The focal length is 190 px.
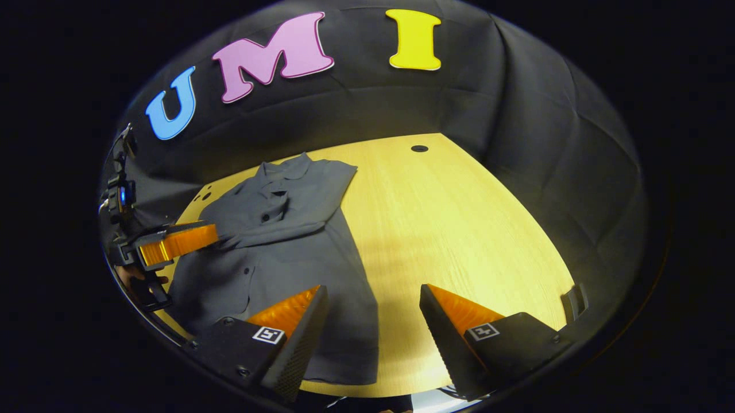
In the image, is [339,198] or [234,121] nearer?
[339,198]

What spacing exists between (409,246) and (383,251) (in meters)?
0.042

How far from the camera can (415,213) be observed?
326 mm

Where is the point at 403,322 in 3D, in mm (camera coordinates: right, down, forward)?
(43, 155, 188)

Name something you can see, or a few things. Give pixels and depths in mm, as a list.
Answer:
- pale wooden table (460,229): 282 mm

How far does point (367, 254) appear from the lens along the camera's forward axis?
10.79 inches

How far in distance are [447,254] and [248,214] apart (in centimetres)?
39.0

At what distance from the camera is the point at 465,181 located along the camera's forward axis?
37.7cm

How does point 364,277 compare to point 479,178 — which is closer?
point 364,277

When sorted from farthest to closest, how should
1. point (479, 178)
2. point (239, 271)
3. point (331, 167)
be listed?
point (331, 167) → point (479, 178) → point (239, 271)

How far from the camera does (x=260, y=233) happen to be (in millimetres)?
295

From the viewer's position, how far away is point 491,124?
49.9 cm

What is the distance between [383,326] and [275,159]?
69.3 cm

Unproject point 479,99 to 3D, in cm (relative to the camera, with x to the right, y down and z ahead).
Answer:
(39.3, -45.3, 44.8)

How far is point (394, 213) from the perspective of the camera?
0.334 metres

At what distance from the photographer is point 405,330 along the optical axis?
17.8 centimetres

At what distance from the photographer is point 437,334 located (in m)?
0.089

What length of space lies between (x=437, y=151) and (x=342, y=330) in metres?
0.552
